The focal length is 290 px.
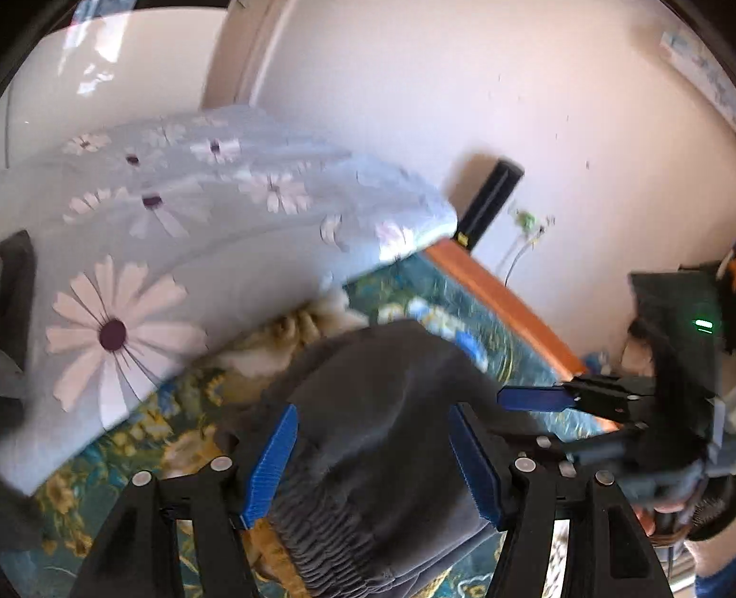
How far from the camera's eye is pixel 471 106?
1095 millimetres

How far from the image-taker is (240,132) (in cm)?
67.8

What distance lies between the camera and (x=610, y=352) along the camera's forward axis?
1.185 metres

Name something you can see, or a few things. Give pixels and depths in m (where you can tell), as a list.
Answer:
- dark grey folded garment (379,436)
- teal flowered bedspread (436,303): 0.512 m

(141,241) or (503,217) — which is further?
(503,217)

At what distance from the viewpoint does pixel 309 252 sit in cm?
37.9

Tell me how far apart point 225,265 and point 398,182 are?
0.480 m

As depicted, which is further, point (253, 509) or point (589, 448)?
point (589, 448)

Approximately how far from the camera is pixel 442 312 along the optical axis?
49.8cm

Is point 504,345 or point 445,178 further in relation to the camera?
point 445,178

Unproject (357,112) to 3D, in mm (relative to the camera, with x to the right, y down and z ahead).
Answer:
(-63, -1075, 1419)

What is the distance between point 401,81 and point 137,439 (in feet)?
5.474

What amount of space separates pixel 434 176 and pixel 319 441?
1483mm

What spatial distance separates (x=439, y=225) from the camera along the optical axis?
0.592 meters

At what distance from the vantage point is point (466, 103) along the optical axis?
3.608ft

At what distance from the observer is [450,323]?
48.6cm

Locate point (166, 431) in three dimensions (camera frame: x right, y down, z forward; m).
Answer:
(-0.199, 0.125, 0.211)

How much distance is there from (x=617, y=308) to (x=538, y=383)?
117.9 cm
